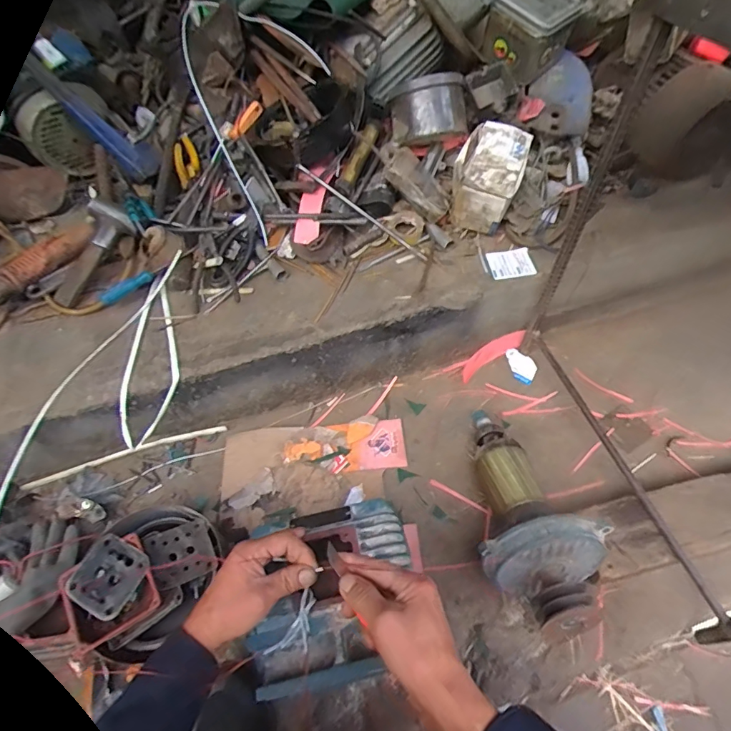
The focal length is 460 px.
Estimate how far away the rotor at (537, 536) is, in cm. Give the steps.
Opposite edges: (476, 412), (575, 636)
Real size across the line of sight ≈ 35.7 cm
Size in the image = sqrt((575 - 476)^2 + (636 - 412)^2) = 245 px
Depth = focal length * real size / size in the image = 460 * 35.7 / 245 = 67.0 cm
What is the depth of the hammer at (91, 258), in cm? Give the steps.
Opposite edges: (108, 201), (68, 308)
Real size across the line of sight ≈ 21.1 cm
Size in the image = sqrt((108 - 68)^2 + (308 - 201)^2) = 114 px
Depth = focal length * real size / size in the image = 460 * 21.1 / 114 = 85.1 cm
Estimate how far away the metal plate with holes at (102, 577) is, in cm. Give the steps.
Opposite edges: (132, 544), (84, 611)
Real size across the line of sight ≈ 10.9 cm
Size in the image = sqrt((132 - 84)^2 + (611 - 544)^2) = 82 px
Depth = focal length * real size / size in the image = 460 * 10.9 / 82 = 61.1 cm
